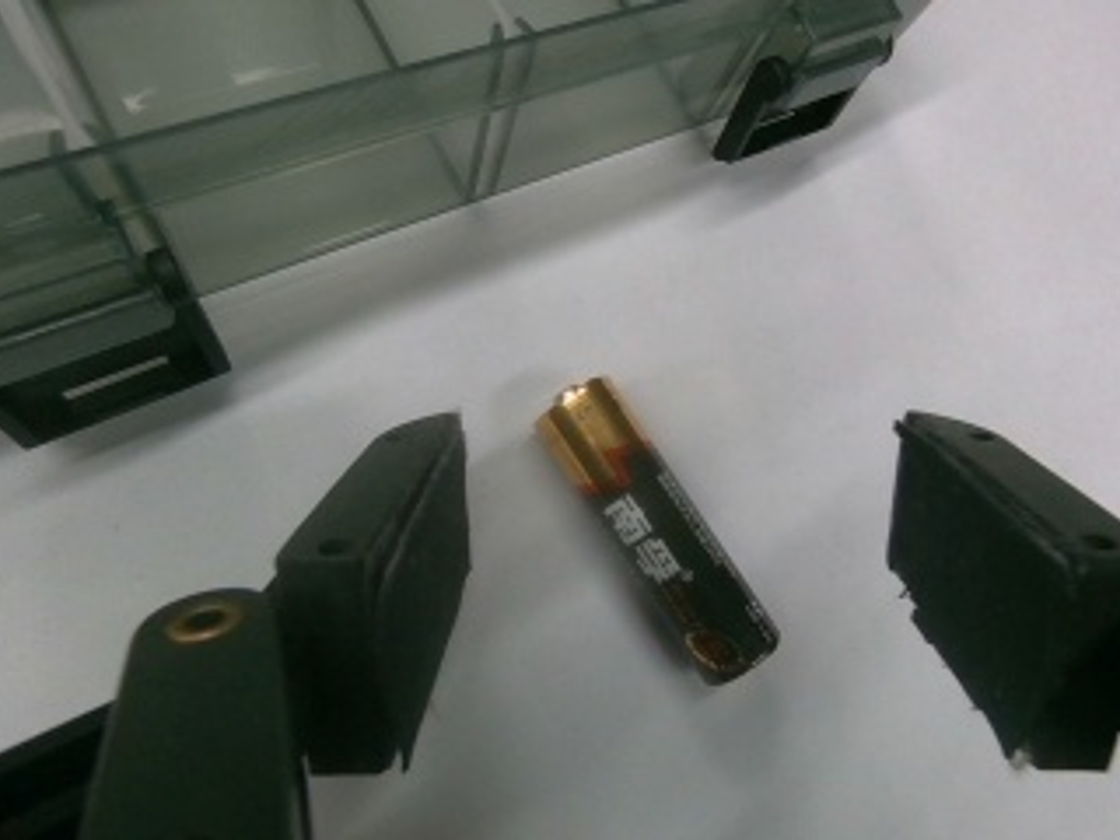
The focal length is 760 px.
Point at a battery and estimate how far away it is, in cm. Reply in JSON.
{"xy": [596, 439], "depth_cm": 11.4}
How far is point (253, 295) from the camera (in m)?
0.116
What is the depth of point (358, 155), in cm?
9.5
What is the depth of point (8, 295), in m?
0.078
